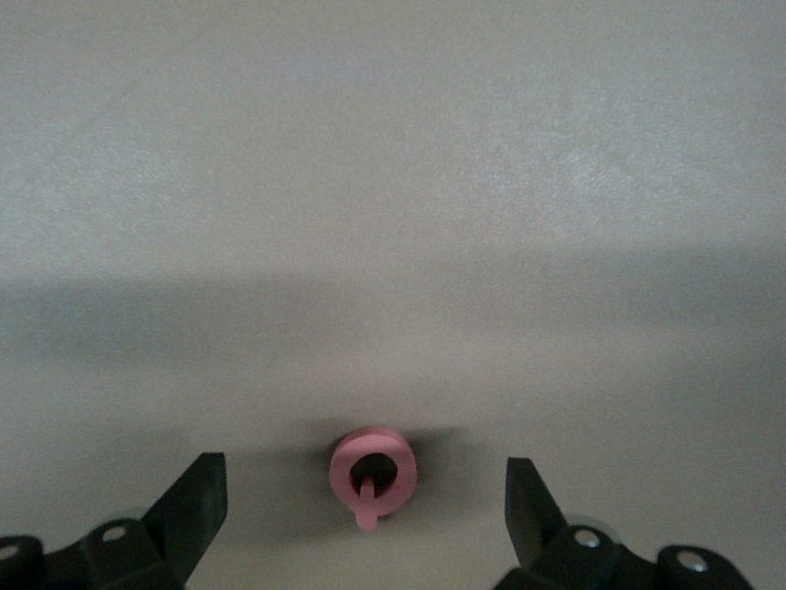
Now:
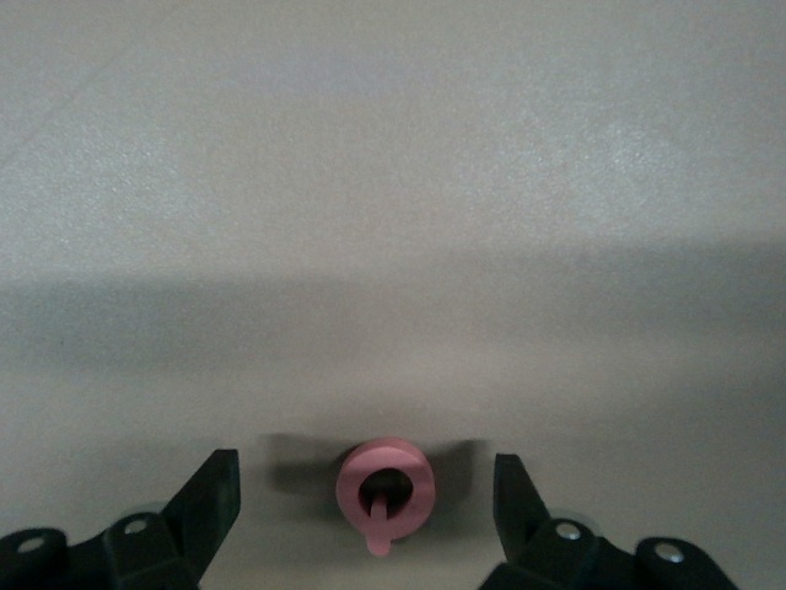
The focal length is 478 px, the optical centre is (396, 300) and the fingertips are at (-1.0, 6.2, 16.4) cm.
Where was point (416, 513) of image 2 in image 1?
[400, 492]
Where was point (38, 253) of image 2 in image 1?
[59, 262]
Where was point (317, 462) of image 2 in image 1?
[310, 448]
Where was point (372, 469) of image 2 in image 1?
[361, 454]
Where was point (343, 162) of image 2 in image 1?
[335, 183]
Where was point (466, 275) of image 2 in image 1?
[444, 283]
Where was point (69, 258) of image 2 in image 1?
[87, 267]
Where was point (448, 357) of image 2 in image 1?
[430, 354]
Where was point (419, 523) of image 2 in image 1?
[402, 501]
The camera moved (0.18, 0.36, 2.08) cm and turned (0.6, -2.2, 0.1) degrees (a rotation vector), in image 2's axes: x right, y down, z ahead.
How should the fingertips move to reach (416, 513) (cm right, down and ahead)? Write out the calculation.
In image 1: (400, 492)
Lens distortion: small
With the camera's turn undone = (400, 492) rotated by (-0.6, 2.2, -0.1) degrees = (419, 498)
Disparity in y = 498 − 513 = -15 px
Pixels from centre = 498 − 300 = 198 px
Depth = (focal length × move down − pixels from centre × move ahead) / disparity = (478 × 0.36 − 198 × 2.08) / (-15) = (172.08 − 411.84) / (-15) = -239.76 / (-15) = 16.0 cm
Right of the camera = (x − centre x) × depth / focal length = (416 − 396) × 16.0 / 478 = 0.7 cm
Down from the camera = (y − centre y) × depth / focal length = (513 − 300) × 16.0 / 478 = 7.1 cm
From the fingertips = (right, down, depth) − fingertips = (0.7, 7.1, 16.0) − (-1.0, 6.2, 16.4) = (1.7, 0.9, -0.4) cm
Would closing now pinch that exact spot? yes
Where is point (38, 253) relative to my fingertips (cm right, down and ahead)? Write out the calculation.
In image 1: (59, 262)
Lens distortion: small
With the camera's turn undone = (59, 262) rotated by (-0.6, 2.2, -0.1) degrees = (86, 268)
Disparity in x = 86 − 38 = 48 px
Pixels from centre = 86 − 396 = -310 px
Depth = (focal length × move right − pixels from centre × move ahead) / disparity = (478 × 0.18 − (-310) × 2.08) / 48 = (86.04 − (-644.8)) / 48 = 730.84 / 48 = 15.2 cm
Right of the camera = (x − centre x) × depth / focal length = (38 − 396) × 15.2 / 478 = -11.4 cm
Down from the camera = (y − centre y) × depth / focal length = (253 − 300) × 15.2 / 478 = -1.5 cm
From the fingertips = (right, down, depth) − fingertips = (-11.4, -1.5, 15.2) − (-1.0, 6.2, 16.4) = (-10.4, -7.7, -1.2) cm
Would closing now pinch that exact spot? no
